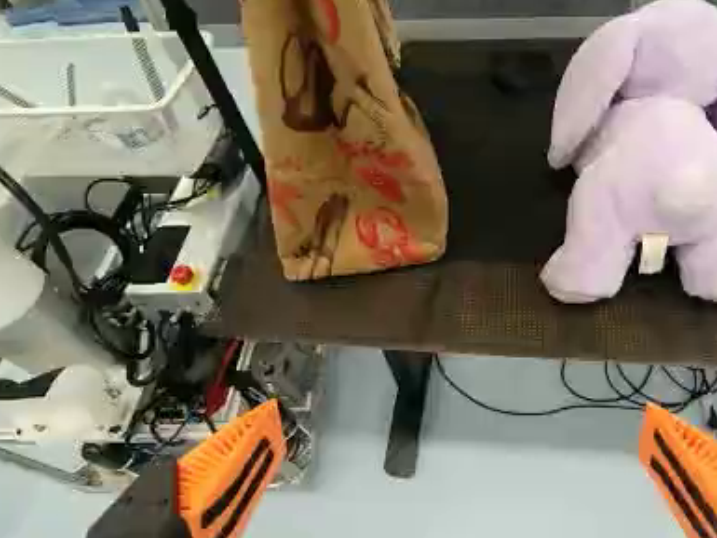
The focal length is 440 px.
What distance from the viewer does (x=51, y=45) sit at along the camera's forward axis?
2.910 feet

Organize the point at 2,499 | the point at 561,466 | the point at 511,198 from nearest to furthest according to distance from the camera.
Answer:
the point at 511,198, the point at 561,466, the point at 2,499

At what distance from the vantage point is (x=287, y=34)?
32.8cm

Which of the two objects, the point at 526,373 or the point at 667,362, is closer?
the point at 667,362

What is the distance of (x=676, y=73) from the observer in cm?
37.3

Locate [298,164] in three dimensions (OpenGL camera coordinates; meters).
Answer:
(-0.047, 0.085, -0.407)

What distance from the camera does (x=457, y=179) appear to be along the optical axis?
0.581m

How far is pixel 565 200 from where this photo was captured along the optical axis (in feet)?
1.677

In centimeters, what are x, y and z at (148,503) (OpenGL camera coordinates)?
(-5.6, -6.4, -12.8)

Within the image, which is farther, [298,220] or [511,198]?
[511,198]

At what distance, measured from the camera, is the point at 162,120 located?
677mm

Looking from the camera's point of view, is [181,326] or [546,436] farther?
[546,436]

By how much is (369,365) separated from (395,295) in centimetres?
72.9

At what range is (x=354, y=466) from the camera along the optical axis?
100.4 centimetres

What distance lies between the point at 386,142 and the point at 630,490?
0.868 metres

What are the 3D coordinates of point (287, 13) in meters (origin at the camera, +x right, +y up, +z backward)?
(-0.041, 0.159, -0.317)

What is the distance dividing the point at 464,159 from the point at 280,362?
572 millimetres

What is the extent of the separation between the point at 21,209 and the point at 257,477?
846 millimetres

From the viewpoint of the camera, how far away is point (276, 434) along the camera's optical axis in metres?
0.176

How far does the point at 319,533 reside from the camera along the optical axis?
3.051ft

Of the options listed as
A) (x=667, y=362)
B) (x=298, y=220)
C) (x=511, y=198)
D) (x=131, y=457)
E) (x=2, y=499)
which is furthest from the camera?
(x=2, y=499)

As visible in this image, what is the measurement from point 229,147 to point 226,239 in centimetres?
16.6

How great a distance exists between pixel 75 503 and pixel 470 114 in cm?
124.7
